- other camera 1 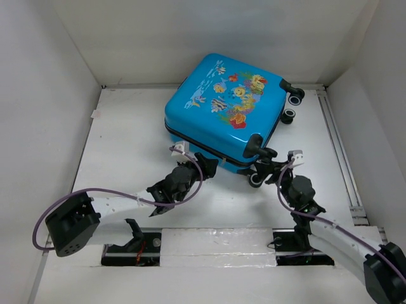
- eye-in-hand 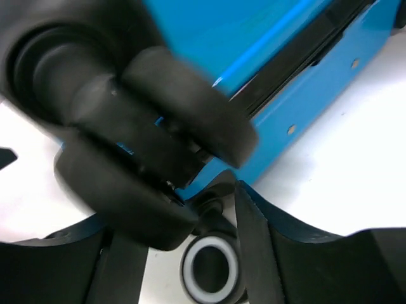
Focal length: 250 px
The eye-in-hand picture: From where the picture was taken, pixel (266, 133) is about 20.5 centimeters away.
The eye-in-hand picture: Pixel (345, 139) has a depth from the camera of 25.2 centimeters.
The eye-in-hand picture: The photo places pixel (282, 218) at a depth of 8.8 centimeters.
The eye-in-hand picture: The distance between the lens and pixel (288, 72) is 16.9 centimeters.
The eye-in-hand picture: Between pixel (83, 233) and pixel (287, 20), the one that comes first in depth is pixel (83, 233).
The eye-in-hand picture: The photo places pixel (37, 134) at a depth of 50.3 centimeters.
